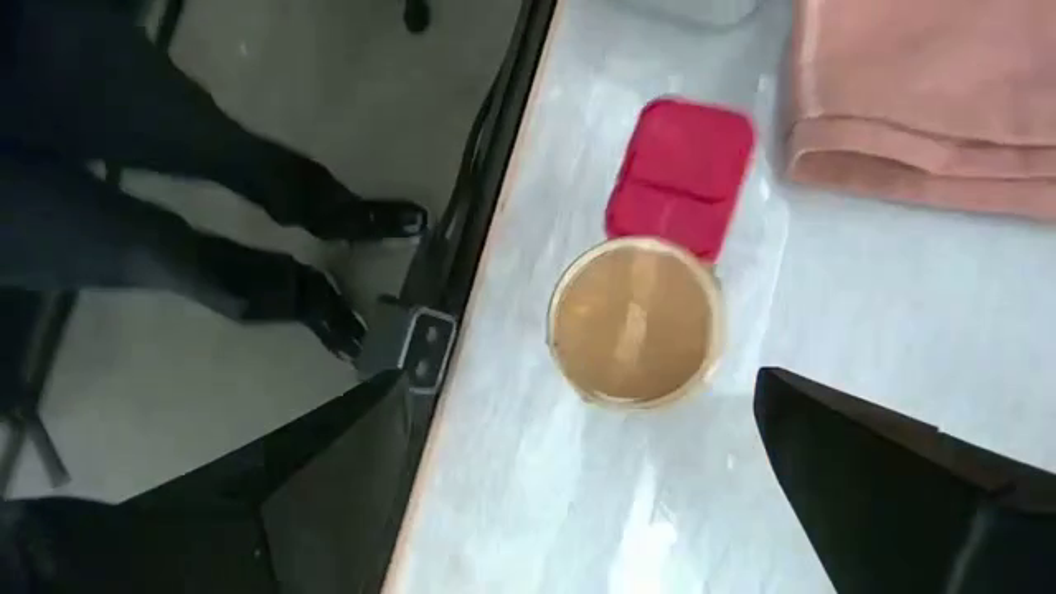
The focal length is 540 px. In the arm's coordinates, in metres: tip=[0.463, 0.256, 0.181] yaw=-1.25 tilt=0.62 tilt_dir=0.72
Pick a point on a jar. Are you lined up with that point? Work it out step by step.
Jar: pixel (636, 322)
Going straight down, the gripper lands at: (627, 399)
Gap right in the image ≈ 0.003 m
Gap up in the image ≈ 0.026 m
Image right, in the arm's axes = (cos(yaw), sin(yaw)) = (cos(-1.25), sin(-1.25)) = (0.315, -0.949)
Image up, in the arm's axes = (-sin(yaw), cos(yaw)) = (0.949, 0.315)
Move = gap right · image right + gap up · image up = 0.003 · (0.315, -0.949) + 0.026 · (0.949, 0.315) = (0.026, 0.005) m
Goal = tip + move = (0.463, 0.256) + (0.026, 0.005) = (0.489, 0.261) m
Length of the move = √(0.026² + 0.005²) = 0.026 m
Lined up (within 0.02 m)? 0.026 ≥ 0.02, so no
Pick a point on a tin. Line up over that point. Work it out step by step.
Tin: pixel (680, 157)
Going straight down, the gripper lands at: (627, 399)
Gap right in the image ≈ 0.021 m
Gap up in the image ≈ 0.096 m
Image right, in the arm's axes = (cos(yaw), sin(yaw)) = (cos(-1.25), sin(-1.25)) = (0.315, -0.949)
Image up, in the arm's axes = (-sin(yaw), cos(yaw)) = (0.949, 0.315)
Move = gap right · image right + gap up · image up = 0.021 · (0.315, -0.949) + 0.096 · (0.949, 0.315) = (0.098, 0.010) m
Goal = tip + move = (0.463, 0.256) + (0.098, 0.010) = (0.561, 0.266) m
Length of the move = √(0.098² + 0.010²) = 0.099 m
Already lined up (within 0.02 m)? 0.099 ≥ 0.02, so no
